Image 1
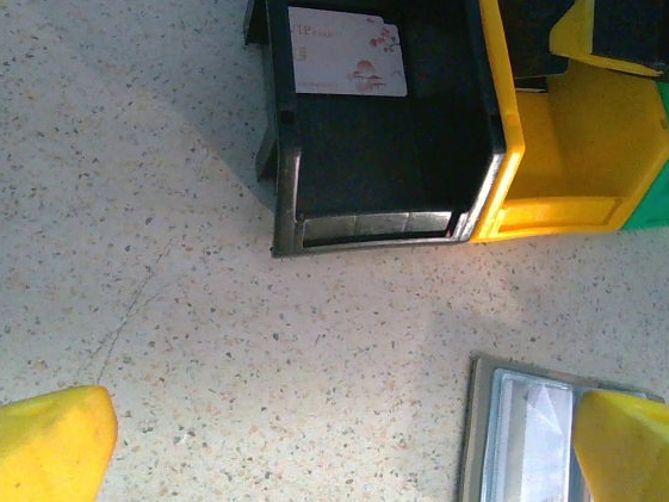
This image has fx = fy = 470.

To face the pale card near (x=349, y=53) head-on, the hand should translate 2 mm to the right and 47 mm up.
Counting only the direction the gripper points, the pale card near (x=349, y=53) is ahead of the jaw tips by 264 mm.
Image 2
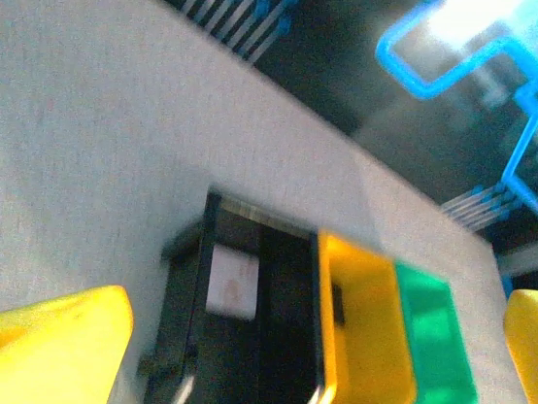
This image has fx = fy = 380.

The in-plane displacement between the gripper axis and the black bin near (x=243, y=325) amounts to 67 mm to the left and 213 mm down.
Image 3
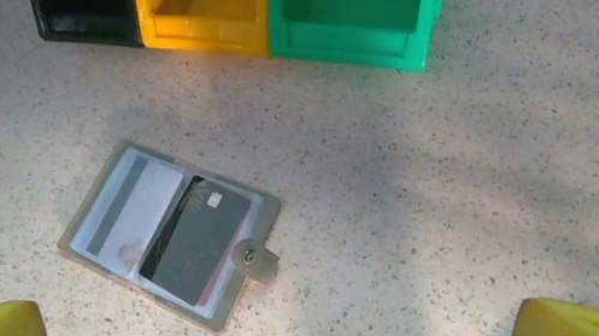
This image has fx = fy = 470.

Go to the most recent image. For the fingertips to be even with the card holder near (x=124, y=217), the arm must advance 241 mm.
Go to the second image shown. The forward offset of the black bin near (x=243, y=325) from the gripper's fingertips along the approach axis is 176 mm.
